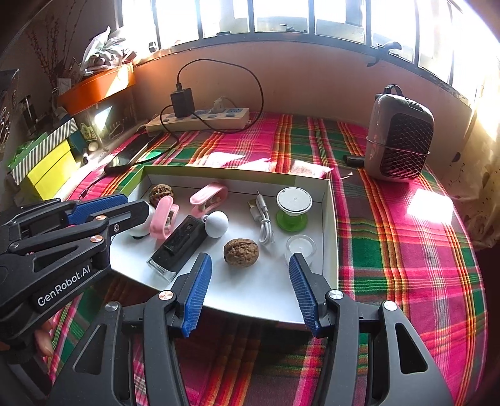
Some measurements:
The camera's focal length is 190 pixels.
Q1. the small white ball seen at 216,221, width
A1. 23 mm

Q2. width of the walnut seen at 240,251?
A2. 29 mm

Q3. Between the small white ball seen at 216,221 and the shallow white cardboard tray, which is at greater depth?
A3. The small white ball

